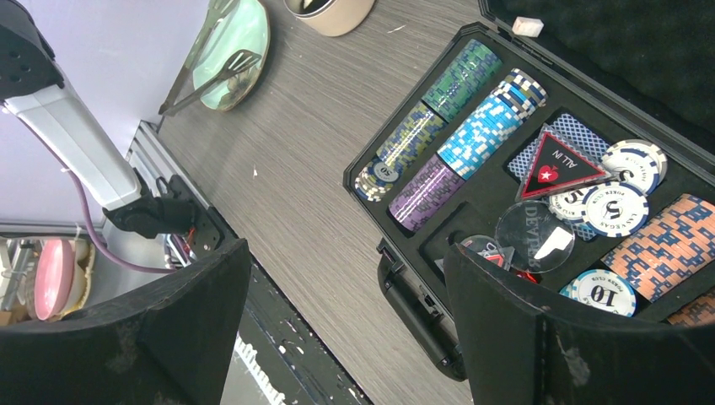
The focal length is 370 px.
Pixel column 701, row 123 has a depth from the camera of twenty-four centimetres.
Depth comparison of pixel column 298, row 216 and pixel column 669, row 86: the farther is pixel column 298, row 216.
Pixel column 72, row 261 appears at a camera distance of eighty-three centimetres.
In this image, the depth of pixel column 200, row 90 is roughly sixty-five centimetres.
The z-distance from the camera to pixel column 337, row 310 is forty-six centimetres.
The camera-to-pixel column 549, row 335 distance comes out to seven centimetres.
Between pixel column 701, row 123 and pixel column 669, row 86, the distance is three centimetres.
